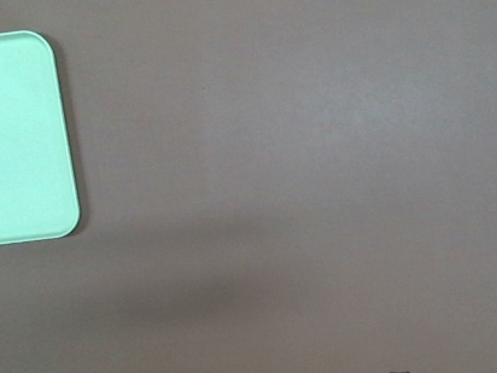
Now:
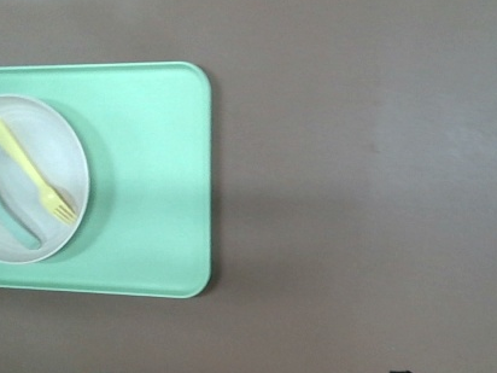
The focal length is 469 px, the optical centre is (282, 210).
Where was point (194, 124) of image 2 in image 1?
[43, 85]
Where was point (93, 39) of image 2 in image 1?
out of view
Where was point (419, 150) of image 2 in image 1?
[235, 83]
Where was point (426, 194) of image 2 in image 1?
[246, 119]
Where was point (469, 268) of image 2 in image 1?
[290, 175]
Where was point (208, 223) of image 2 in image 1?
[69, 170]
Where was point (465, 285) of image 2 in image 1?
[288, 189]
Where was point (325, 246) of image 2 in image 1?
[171, 175]
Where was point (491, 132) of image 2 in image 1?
[289, 62]
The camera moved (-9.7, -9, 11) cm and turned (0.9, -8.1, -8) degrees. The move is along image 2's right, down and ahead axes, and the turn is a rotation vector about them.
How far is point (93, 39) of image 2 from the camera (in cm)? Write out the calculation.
Match in image 1: out of view, so can't triangulate
Depth by eye ≈ 53.6 cm
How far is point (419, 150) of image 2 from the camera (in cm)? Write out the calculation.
Match in image 1: (235, 83)
Lens distortion: small
Without the rotation = (235, 83) rotated by (-0.9, 8.1, 8) degrees = (319, 90)
Disparity in x = 319 - 419 = -100 px
Pixels from centre = 319 - 282 = 37 px
Depth = (focal length × move right - pixels from centre × move ahead) / disparity = (469 × (-9.7) - 37 × 11) / (-100) = (-4549.3 - 407) / (-100) = -4956.3 / (-100) = 49.6 cm
